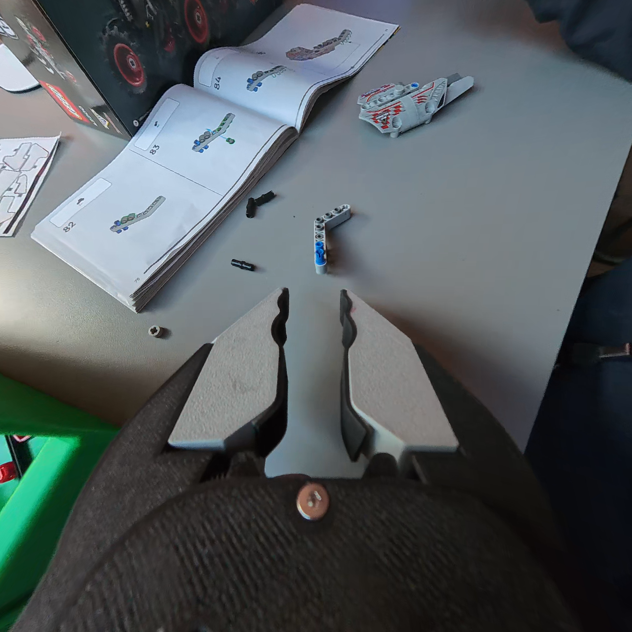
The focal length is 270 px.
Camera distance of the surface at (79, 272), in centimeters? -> 19.6cm
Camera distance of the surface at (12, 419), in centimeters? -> 8.9cm
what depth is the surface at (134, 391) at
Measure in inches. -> 6.4in
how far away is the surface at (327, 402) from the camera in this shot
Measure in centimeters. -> 15.3cm
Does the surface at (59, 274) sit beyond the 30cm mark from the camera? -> no
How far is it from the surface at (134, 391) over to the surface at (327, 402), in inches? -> 4.6in
